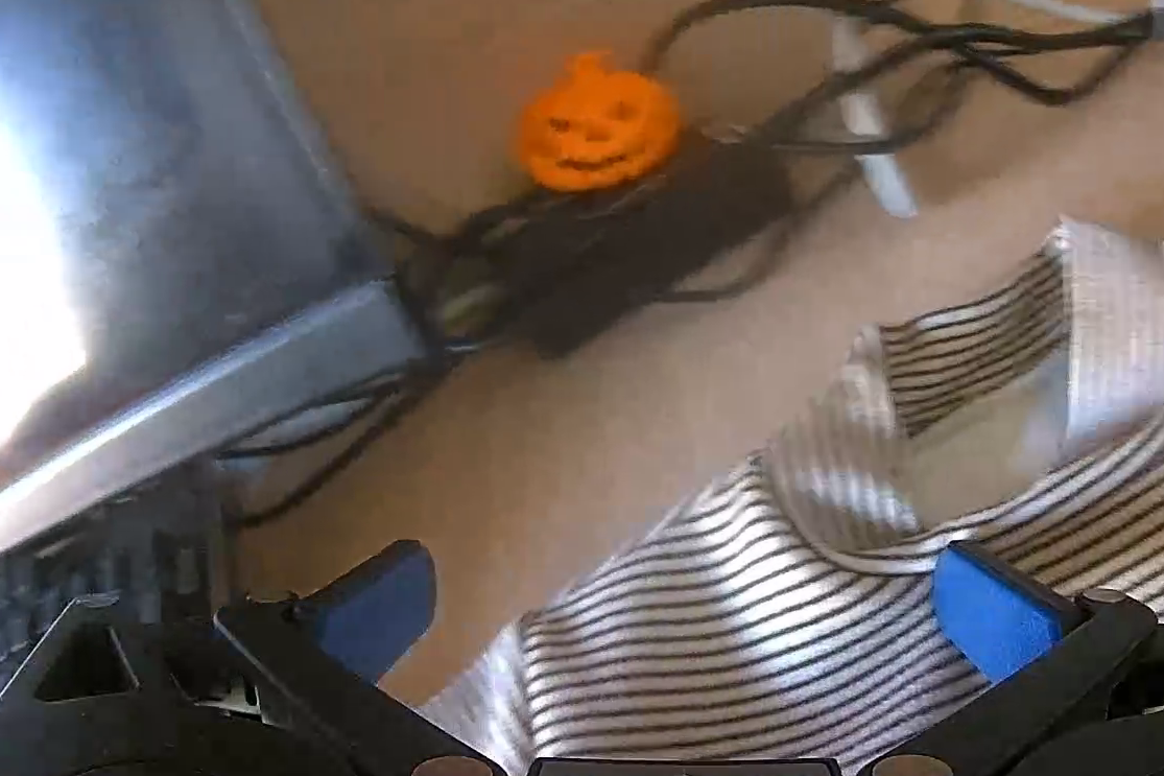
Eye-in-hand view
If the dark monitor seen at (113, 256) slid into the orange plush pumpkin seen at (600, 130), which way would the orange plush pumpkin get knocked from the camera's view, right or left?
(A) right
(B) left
(A)
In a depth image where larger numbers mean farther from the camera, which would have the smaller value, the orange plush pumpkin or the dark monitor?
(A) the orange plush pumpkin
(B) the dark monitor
(B)
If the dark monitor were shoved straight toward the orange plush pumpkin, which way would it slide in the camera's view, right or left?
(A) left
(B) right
(B)
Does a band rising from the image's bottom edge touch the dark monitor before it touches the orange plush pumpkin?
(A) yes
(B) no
(A)
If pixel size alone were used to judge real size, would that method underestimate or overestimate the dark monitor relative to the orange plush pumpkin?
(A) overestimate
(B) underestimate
(A)
